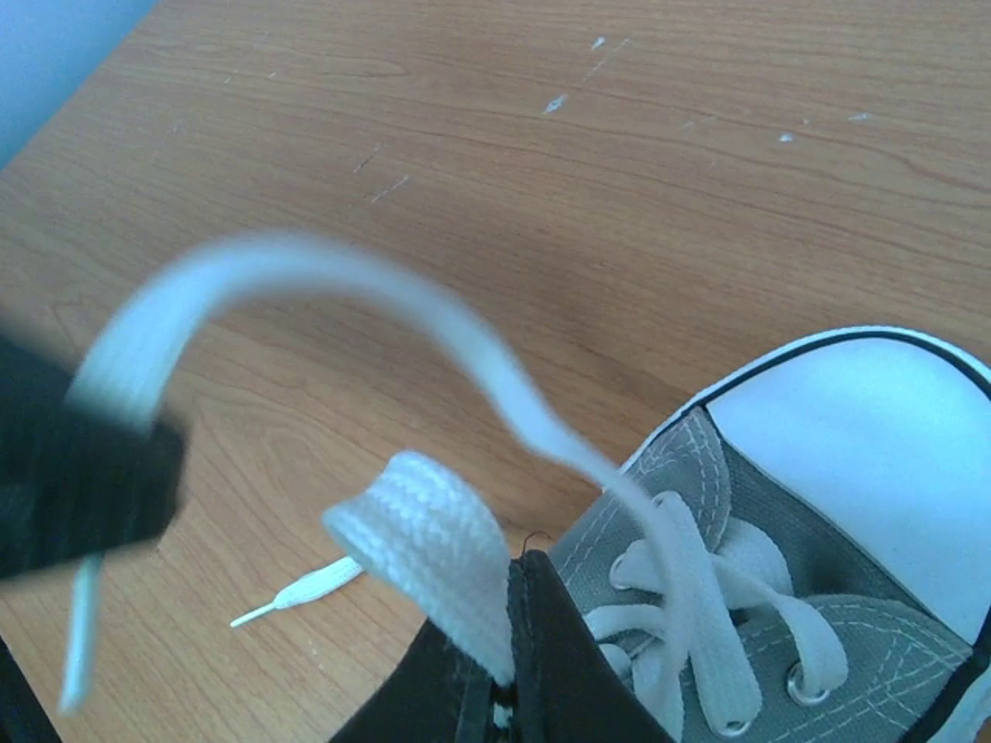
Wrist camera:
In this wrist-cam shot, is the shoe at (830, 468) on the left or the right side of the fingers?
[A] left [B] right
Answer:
B
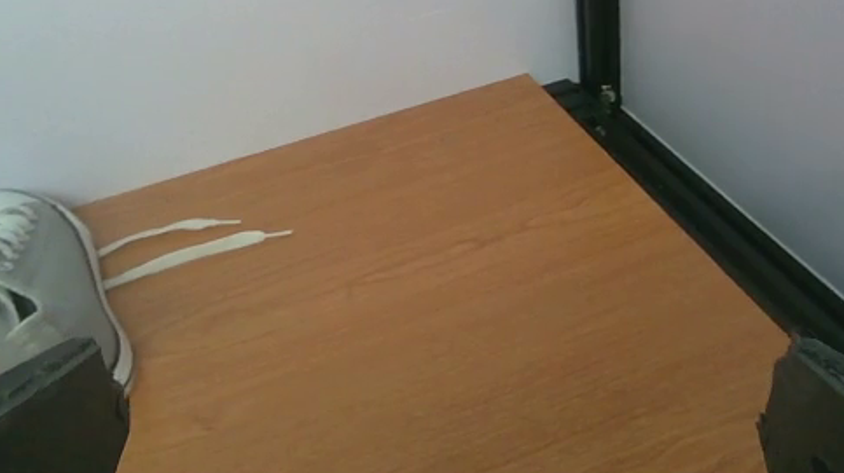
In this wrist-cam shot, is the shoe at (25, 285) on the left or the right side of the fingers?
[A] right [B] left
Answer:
B
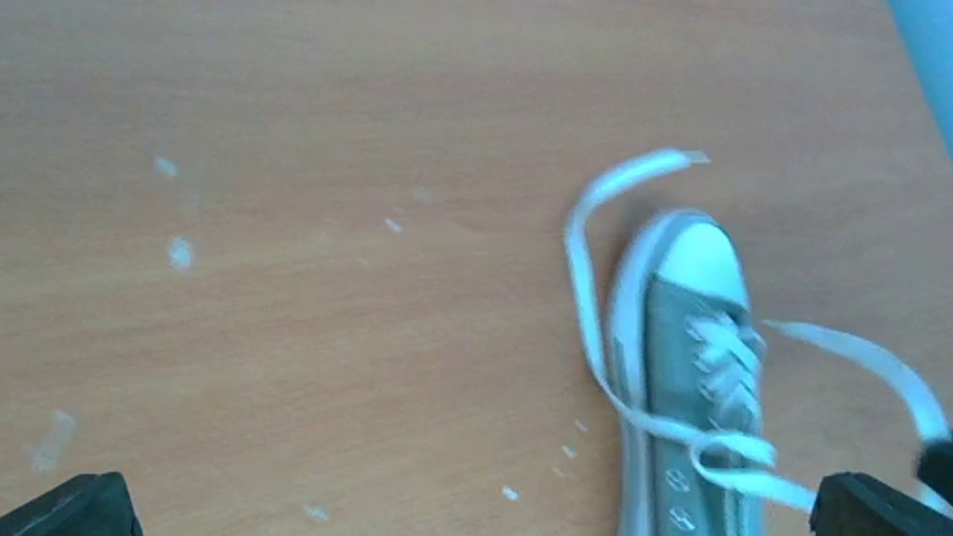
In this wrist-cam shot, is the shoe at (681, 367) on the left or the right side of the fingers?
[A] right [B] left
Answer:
A
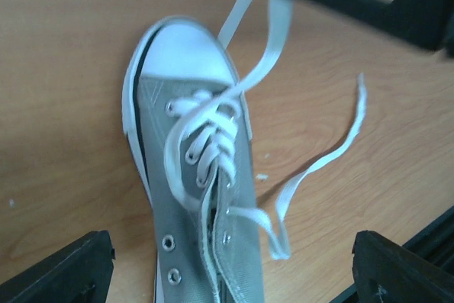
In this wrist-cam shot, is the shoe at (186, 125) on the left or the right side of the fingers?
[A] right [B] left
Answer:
B
